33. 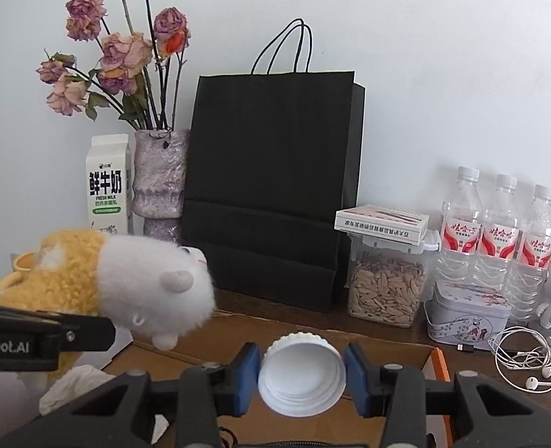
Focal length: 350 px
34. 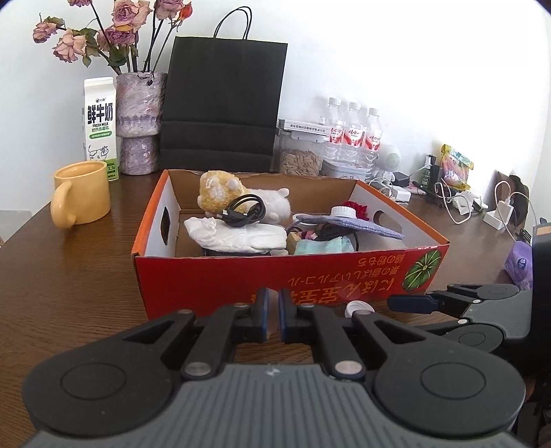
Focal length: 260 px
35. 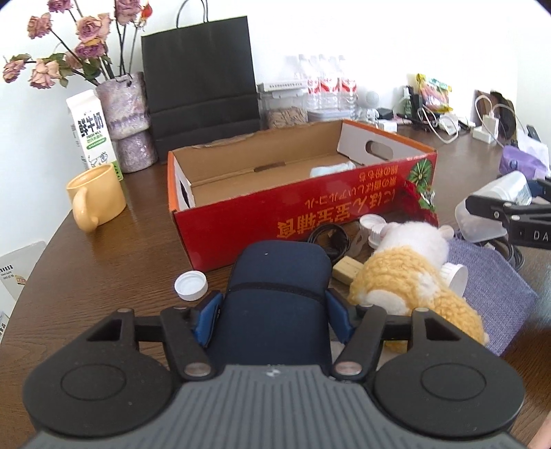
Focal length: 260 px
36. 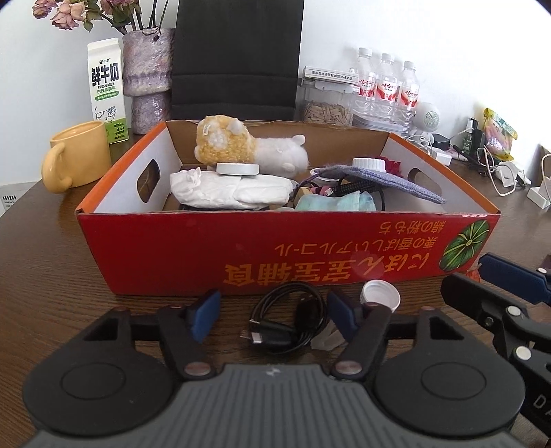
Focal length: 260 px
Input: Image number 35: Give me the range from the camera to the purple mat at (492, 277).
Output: Its depth is about 0.157 m.
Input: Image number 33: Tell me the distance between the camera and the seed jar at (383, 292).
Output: It's 0.427 m away.
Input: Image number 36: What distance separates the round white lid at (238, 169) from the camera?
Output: 0.225 m.
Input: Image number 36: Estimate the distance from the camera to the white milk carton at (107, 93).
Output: 0.376 m.
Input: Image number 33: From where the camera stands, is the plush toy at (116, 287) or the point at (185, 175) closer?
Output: The plush toy at (116, 287), I think.
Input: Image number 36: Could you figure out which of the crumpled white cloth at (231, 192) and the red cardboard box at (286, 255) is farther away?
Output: The crumpled white cloth is more distant.
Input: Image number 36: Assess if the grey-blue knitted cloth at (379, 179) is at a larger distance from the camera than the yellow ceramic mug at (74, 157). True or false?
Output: False.
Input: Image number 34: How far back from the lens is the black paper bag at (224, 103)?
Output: 0.494 m.
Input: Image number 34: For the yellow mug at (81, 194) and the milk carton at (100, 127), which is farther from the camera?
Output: The milk carton lies farther out.
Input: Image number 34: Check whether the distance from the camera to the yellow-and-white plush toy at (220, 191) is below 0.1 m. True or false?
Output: False.
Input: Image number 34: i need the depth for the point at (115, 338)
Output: The camera is 0.064 m from the point at (115, 338).
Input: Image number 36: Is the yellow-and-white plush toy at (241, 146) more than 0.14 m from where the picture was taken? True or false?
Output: True.
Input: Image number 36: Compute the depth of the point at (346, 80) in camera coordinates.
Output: Estimated at 0.388 m.
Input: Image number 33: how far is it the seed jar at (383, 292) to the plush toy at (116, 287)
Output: It's about 0.348 m.
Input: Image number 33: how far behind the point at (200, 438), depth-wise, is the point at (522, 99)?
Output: About 0.351 m further away.
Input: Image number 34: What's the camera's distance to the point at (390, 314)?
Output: Around 0.241 m.
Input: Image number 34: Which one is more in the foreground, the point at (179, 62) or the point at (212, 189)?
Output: Closer: the point at (212, 189)
